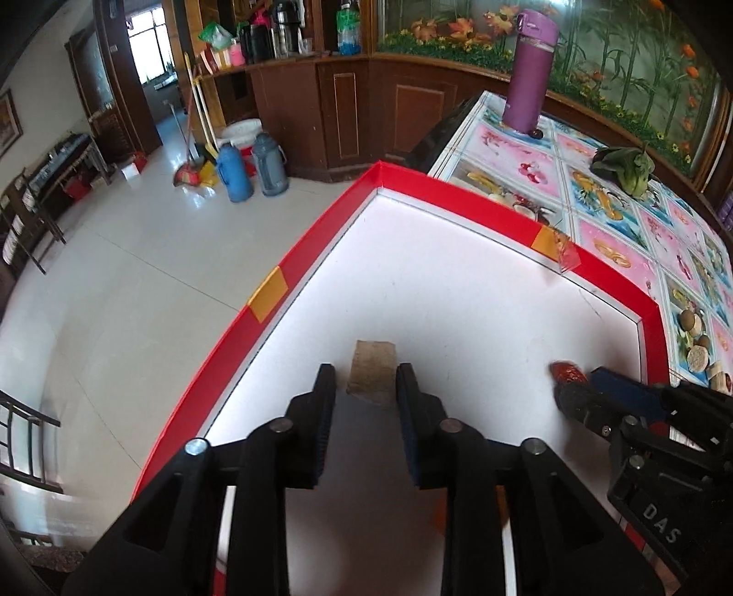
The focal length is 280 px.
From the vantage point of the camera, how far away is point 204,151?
5.137ft

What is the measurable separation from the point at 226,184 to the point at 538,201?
1.52 metres

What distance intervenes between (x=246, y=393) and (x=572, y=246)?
0.718 ft

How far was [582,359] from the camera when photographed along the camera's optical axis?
13.8cm

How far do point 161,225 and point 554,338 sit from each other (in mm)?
1918

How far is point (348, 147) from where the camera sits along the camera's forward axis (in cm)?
133.8

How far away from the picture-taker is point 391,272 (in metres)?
0.17

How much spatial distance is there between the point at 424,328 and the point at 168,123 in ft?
13.63

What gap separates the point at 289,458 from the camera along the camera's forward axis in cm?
6.8

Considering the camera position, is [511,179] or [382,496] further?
[511,179]

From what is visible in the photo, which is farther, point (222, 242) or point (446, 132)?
point (222, 242)

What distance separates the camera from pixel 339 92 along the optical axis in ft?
3.46

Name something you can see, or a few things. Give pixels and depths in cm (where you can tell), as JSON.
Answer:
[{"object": "date", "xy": [568, 372], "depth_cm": 12.1}, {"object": "green vegetable", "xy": [626, 168]}, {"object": "purple bottle", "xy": [529, 69]}]

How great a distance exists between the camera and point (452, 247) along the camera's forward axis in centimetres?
18.0

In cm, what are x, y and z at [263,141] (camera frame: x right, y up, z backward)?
(-51.0, 82.1, -120.7)

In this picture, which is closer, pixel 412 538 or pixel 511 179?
pixel 412 538

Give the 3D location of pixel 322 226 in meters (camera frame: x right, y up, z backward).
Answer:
(-0.023, 0.043, -0.153)

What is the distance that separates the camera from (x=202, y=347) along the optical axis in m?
0.95
